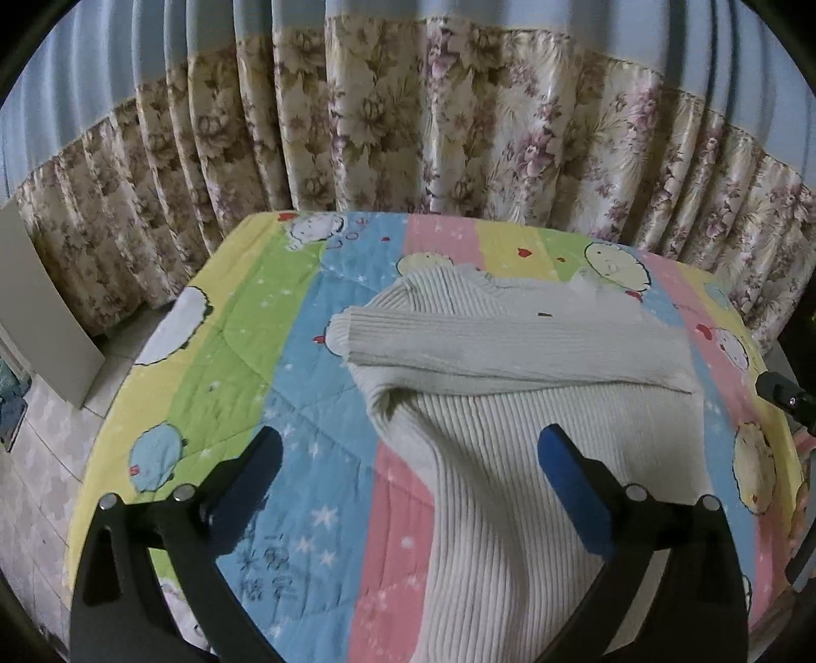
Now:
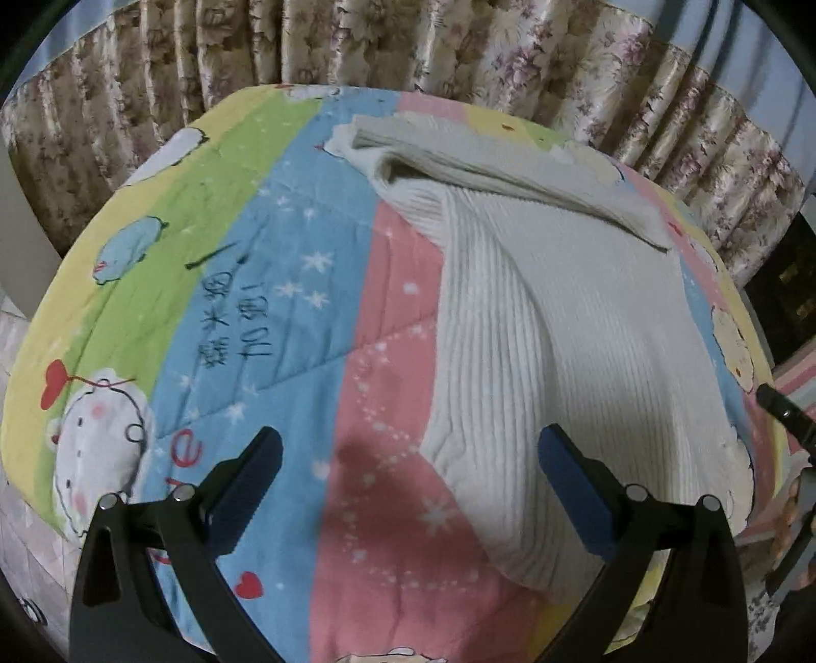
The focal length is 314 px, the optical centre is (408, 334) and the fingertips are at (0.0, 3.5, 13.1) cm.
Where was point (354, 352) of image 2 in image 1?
[361, 598]
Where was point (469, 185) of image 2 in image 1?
[473, 393]
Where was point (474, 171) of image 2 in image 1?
[477, 376]
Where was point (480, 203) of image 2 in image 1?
[484, 416]
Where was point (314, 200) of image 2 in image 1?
[318, 429]
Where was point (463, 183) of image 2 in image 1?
[466, 393]
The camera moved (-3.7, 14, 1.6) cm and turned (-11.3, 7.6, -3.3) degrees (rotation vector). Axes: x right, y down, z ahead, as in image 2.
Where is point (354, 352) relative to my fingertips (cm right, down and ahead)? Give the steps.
Match in image 1: (361, 598)
Lens distortion: too large to triangulate
Depth: about 17.0 cm
Right of the camera = (x - centre x) * depth / focal length = (354 - 408) * 17.0 / 314 = -2.9 cm
Down from the camera = (y - centre y) * depth / focal length = (352 - 334) * 17.0 / 314 = 1.0 cm
From the fingertips = (right, down, depth) - fingertips = (-2.9, 1.0, 17.0) - (0.0, 3.5, 13.1) = (-2.9, -2.5, 3.9) cm
If I closed now, would that point be between the fingertips? no
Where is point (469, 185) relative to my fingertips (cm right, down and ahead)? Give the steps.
Match in image 1: (473, 393)
Lens distortion: too large to triangulate
Depth: about 26.5 cm
Right of the camera: about 5.7 cm
Down from the camera: about -13.9 cm
From the fingertips = (right, down, depth) - fingertips = (5.7, -13.9, 26.5) - (0.0, 3.5, 13.1) = (5.7, -17.4, 13.4) cm
If I closed now, would that point be between the fingertips? no
